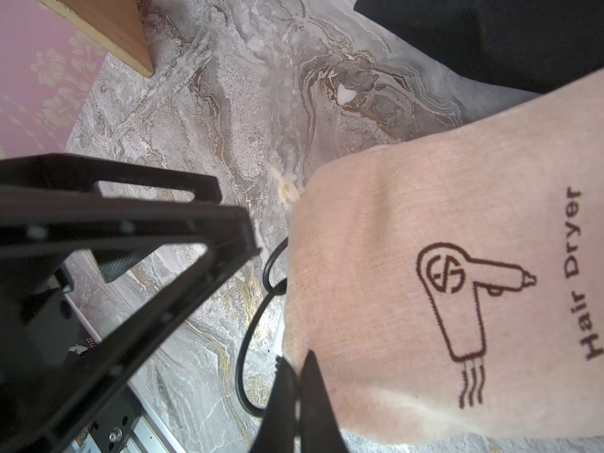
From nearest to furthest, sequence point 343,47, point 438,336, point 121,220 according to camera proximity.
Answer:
point 121,220, point 438,336, point 343,47

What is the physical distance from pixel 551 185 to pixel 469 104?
0.384ft

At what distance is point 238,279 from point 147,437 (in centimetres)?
20.8

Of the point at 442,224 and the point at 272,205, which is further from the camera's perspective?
the point at 272,205

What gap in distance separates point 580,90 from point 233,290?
0.300 m

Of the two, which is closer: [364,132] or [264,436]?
[264,436]

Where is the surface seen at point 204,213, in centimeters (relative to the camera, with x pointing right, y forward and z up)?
(-2.7, 7.0, 0.4)

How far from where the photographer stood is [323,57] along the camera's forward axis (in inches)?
10.43

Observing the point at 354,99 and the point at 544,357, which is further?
the point at 354,99

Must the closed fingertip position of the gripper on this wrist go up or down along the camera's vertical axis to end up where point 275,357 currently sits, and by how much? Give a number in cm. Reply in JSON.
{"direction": "down", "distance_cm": 7.2}

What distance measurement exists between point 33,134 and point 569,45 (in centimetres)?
65.5

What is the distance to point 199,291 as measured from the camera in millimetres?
75

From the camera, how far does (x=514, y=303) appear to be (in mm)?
124

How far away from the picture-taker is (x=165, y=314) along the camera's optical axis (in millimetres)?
72

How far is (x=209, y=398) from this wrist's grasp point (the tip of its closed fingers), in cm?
23.6

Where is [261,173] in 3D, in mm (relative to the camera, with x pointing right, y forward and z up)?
(-44, 275, 54)

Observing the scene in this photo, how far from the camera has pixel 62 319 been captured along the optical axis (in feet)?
0.314

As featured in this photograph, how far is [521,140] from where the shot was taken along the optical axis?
5.56 inches

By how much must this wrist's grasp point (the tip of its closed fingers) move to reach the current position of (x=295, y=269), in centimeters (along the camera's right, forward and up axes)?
(-0.1, 1.7, 3.1)

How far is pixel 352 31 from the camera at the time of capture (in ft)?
0.843

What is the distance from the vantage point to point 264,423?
0.210 ft

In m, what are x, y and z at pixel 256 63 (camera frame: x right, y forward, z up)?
(-0.054, 0.291, 0.177)

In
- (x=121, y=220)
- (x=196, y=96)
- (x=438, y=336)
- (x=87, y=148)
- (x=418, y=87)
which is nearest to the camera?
(x=121, y=220)

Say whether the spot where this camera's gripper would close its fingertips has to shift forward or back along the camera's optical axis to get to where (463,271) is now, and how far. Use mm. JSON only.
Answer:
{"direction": "forward", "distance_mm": 29}

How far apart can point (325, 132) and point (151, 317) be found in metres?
0.228

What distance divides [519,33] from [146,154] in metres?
0.387

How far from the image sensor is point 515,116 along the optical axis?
152 millimetres
